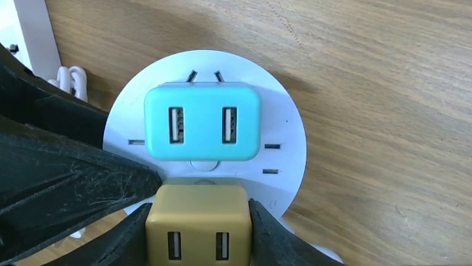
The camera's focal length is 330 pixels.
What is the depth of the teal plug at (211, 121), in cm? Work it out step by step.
Physical span ≈ 4.4 cm
Edges: (145, 121), (260, 121)
Span in the image = 260 − 145 = 115 px
Depth = focal length × physical span / span in the image = 330 × 4.4 / 115 = 12.6 cm
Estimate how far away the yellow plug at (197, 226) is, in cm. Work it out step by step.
Physical span ≈ 3.9 cm
Edges: (146, 226), (251, 226)
Span in the image = 251 − 146 = 105 px
Depth = focal length × physical span / span in the image = 330 × 3.9 / 105 = 12.3 cm
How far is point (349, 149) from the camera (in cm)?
21.2
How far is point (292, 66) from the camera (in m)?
0.212
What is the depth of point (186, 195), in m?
0.135
